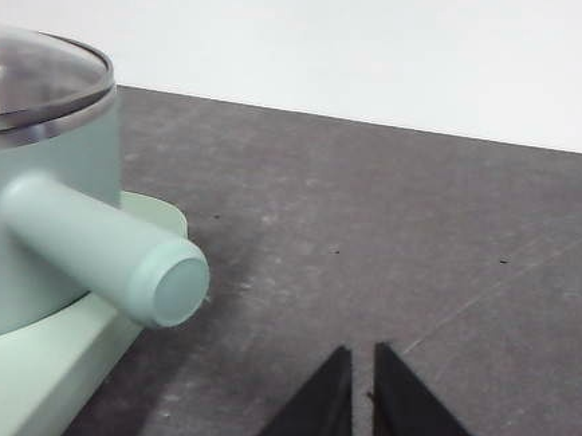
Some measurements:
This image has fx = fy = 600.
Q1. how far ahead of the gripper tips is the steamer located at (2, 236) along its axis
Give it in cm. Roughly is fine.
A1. About 11 cm, forward only.

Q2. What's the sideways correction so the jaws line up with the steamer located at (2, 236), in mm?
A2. Roughly 137 mm left for the steamer located at (2, 236).

